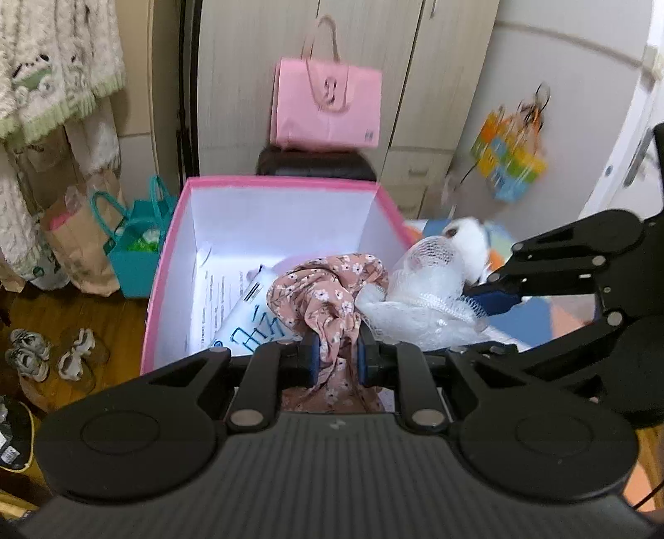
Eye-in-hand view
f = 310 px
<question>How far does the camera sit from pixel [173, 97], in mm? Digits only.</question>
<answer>933</answer>
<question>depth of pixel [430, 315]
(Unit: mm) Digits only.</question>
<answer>127</answer>
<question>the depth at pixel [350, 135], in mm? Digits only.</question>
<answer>860</answer>
